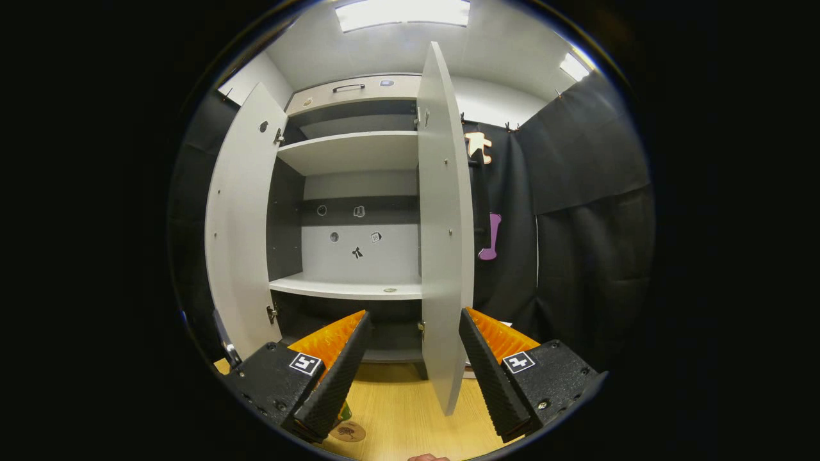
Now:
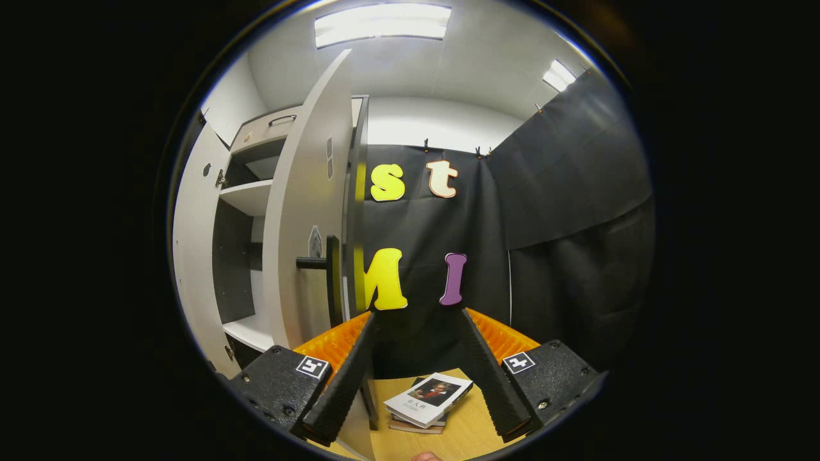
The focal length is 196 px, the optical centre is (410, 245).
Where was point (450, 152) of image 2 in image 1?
[483, 125]
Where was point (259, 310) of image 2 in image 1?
[306, 267]
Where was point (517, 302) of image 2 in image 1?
[543, 263]
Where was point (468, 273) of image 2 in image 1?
[502, 231]
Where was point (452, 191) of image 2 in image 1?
[488, 158]
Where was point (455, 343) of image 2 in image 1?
[489, 297]
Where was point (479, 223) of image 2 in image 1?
[511, 188]
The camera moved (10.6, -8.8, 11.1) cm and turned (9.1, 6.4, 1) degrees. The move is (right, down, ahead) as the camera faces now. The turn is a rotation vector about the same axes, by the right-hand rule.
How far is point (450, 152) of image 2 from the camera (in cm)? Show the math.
Same point in image 1: (483, 125)
Lens distortion: too large to triangulate
Depth by eye ≈ 89.7 cm
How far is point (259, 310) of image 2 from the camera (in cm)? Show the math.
Same point in image 1: (306, 267)
Lens distortion: too large to triangulate
Depth by eye ≈ 56.7 cm
